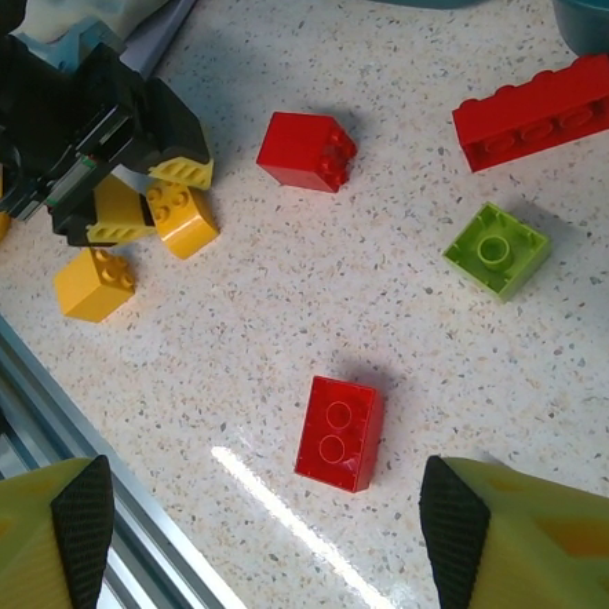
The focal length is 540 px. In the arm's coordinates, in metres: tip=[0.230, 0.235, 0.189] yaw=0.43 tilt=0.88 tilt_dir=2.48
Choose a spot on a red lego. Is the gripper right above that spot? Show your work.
Red lego: pixel (339, 433)
Spot straight below the gripper: (460, 458)
Offset right in the image ≈ -0.050 m
Offset up in the image ≈ 0.012 m
Image right, in the arm's axes = (cos(yaw), sin(yaw)) = (cos(0.43), sin(0.43)) = (0.909, 0.417)
Image up, in the arm's axes = (-sin(yaw), cos(yaw)) = (-0.417, 0.909)
Move = offset right · image right + offset up · image up = -0.050 · (0.909, 0.417) + 0.012 · (-0.417, 0.909) = (-0.050, -0.010) m
Target = tip + move = (0.230, 0.235) + (-0.050, -0.010) = (0.180, 0.225) m
Distance to move = √((-0.050)² + (-0.010)²) = 0.051 m
Lined up (within 0.02 m)? 0.051 ≥ 0.02, so no
